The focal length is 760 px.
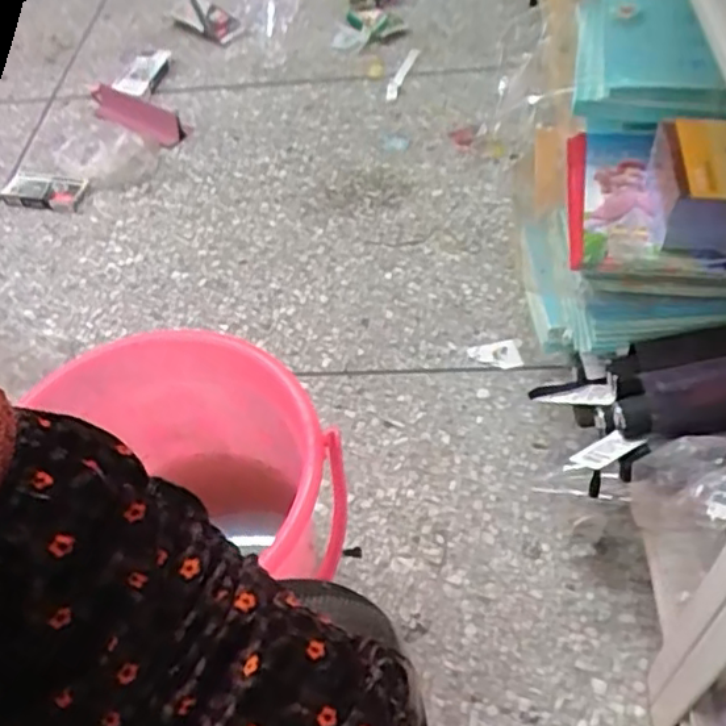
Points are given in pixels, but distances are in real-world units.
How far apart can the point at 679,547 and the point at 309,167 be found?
0.979 meters

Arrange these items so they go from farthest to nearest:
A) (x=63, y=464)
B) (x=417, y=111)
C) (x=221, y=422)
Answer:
(x=417, y=111), (x=221, y=422), (x=63, y=464)

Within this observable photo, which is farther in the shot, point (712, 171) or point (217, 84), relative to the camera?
point (217, 84)

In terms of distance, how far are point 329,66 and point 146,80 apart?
38.9 centimetres

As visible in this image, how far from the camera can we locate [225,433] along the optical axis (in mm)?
864

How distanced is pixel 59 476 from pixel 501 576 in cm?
71.8

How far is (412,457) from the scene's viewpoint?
40.26 inches

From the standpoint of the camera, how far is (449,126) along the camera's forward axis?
1.468m

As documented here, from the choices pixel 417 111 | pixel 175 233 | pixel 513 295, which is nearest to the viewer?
pixel 513 295

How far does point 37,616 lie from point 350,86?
148.7 cm

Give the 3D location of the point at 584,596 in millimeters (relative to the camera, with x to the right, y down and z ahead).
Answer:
(257, 271, 883)

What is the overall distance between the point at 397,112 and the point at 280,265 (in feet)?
1.577

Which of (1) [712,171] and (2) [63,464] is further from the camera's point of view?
(1) [712,171]

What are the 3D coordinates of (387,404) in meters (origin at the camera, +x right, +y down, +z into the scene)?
(0.034, 0.058, 1.070)

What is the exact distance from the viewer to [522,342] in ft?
3.662

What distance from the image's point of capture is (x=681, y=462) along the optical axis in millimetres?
699

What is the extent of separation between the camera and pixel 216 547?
0.339 m

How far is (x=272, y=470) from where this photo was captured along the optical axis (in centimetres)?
88.1

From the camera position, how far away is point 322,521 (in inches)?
38.81

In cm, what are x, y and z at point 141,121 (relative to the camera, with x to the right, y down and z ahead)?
(-44.0, -47.9, 151.0)

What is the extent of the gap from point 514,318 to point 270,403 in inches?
19.97

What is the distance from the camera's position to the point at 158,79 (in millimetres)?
1667

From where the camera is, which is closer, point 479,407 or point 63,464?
point 63,464
